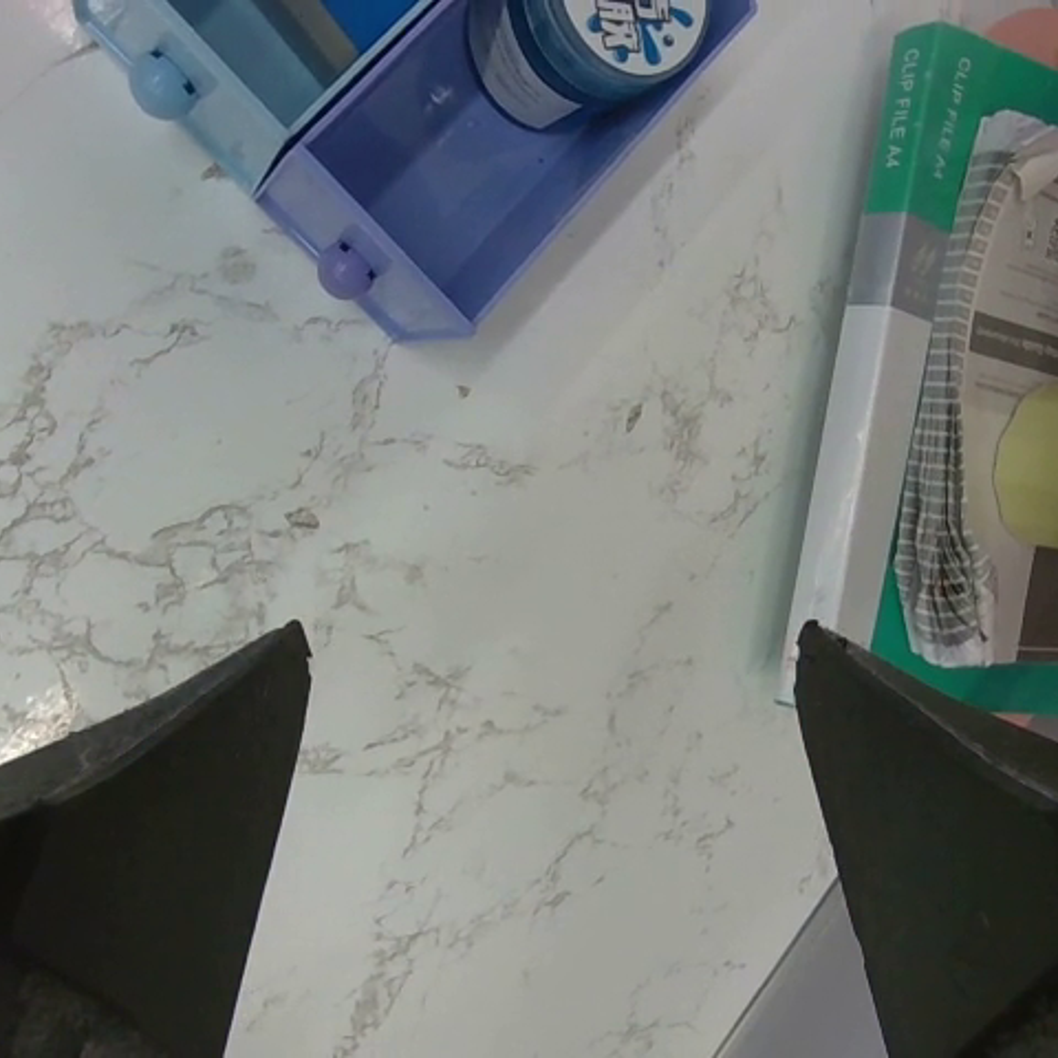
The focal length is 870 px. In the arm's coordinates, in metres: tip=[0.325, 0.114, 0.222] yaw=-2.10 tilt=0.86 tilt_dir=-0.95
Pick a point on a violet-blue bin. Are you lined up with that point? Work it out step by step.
Violet-blue bin: pixel (419, 199)
Going straight down, the gripper lands at: (320, 536)
Error right in the picture ~ 0.040 m
Error up in the picture ~ 0.129 m
Picture right, in the arm's axes = (cos(yaw), sin(yaw)) = (cos(-2.10), sin(-2.10)) = (-0.505, -0.863)
Picture up, in the arm's axes = (-sin(yaw), cos(yaw)) = (0.863, -0.505)
Move = error right * picture right + error up * picture up = 0.040 * (-0.505, -0.863) + 0.129 * (0.863, -0.505) = (0.091, -0.100) m
New position = tip + move = (0.325, 0.114) + (0.091, -0.100) = (0.416, 0.014) m
Length of the move = sqrt(0.091**2 + (-0.100)**2) = 0.135 m
Lined up (within 0.02 m)? 0.135 >= 0.02, so no
